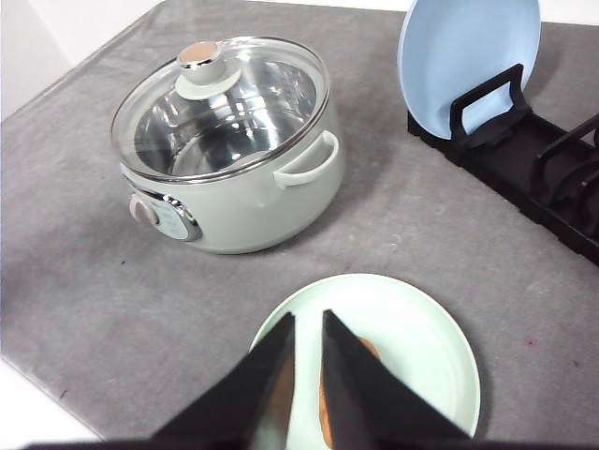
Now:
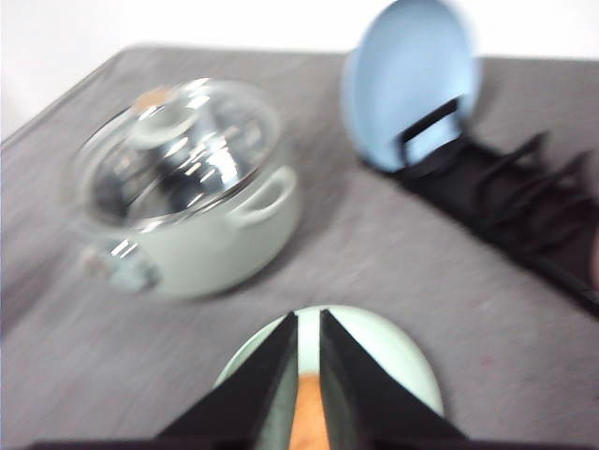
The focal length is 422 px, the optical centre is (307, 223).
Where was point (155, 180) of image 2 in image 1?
[200, 134]
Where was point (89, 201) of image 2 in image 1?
[133, 151]
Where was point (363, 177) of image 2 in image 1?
[409, 144]
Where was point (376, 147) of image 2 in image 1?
[428, 113]
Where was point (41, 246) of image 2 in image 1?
[84, 193]
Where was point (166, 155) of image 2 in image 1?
[211, 108]
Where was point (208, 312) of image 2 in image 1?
[245, 270]
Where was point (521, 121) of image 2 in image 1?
[585, 95]
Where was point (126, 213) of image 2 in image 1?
[170, 165]
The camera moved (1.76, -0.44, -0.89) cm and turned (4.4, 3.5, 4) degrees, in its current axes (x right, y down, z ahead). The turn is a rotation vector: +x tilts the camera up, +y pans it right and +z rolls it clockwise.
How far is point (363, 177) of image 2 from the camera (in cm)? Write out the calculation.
In image 1: (409, 144)
Lens distortion: small
Corrected for the turn = (409, 144) rotated by (-4.4, -3.5, -4) degrees = (377, 172)
Disparity in x = 377 - 363 = 14 px
Pixels from centre = 377 - 307 = 70 px
Depth = (focal length * move right - pixels from centre * move ahead) / disparity = (422 * 1.76 - 70 * (-0.89)) / 14 = (742.72 - (-62.3)) / 14 = 805.02 / 14 = 57.5 cm
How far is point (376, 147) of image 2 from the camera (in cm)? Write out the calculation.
In image 1: (428, 113)
Lens distortion: small
Corrected for the turn = (428, 113) rotated by (-4.4, -3.5, -4) degrees = (392, 141)
Disparity in x = 392 - 376 = 16 px
Pixels from centre = 392 - 307 = 85 px
Depth = (focal length * move right - pixels from centre * move ahead) / disparity = (422 * 1.76 - 85 * (-0.89)) / 16 = (742.72 - (-75.65)) / 16 = 818.37 / 16 = 51.1 cm
